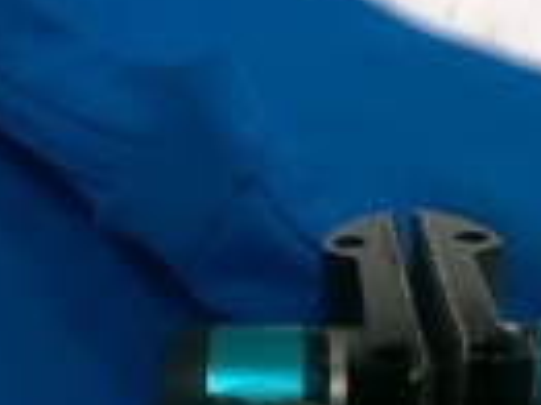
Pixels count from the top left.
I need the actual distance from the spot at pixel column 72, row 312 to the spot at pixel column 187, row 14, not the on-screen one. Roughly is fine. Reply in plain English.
Close to 90 mm.
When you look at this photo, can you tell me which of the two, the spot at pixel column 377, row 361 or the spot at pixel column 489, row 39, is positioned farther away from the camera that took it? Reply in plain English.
It's the spot at pixel column 489, row 39.
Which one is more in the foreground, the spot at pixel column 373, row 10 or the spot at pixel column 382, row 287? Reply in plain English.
Going with the spot at pixel column 382, row 287.
